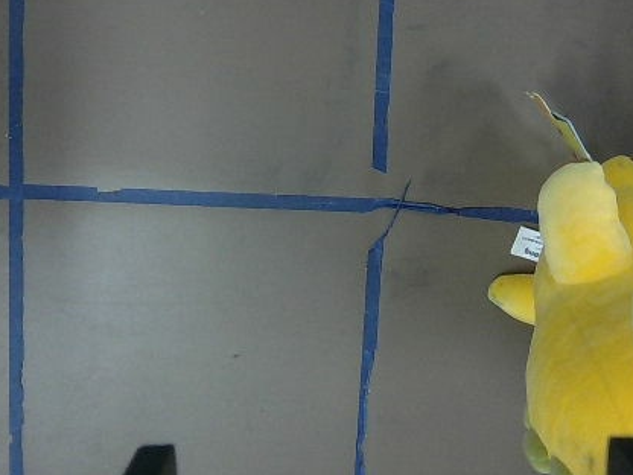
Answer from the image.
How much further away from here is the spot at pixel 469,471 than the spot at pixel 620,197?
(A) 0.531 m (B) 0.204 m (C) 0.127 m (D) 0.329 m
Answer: (C) 0.127 m
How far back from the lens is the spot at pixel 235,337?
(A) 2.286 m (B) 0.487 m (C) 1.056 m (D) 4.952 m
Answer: (B) 0.487 m
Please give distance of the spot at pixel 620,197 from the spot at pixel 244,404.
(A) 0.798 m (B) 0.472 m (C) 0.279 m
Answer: (C) 0.279 m
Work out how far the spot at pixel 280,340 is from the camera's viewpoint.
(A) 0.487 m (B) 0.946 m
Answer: (A) 0.487 m
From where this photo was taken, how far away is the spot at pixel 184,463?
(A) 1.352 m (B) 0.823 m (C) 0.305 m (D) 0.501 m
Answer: (D) 0.501 m
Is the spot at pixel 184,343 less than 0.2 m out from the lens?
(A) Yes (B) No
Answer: (B) No
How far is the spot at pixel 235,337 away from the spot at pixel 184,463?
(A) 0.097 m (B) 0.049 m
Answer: (A) 0.097 m
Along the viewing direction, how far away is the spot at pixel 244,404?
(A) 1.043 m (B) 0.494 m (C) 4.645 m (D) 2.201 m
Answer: (B) 0.494 m
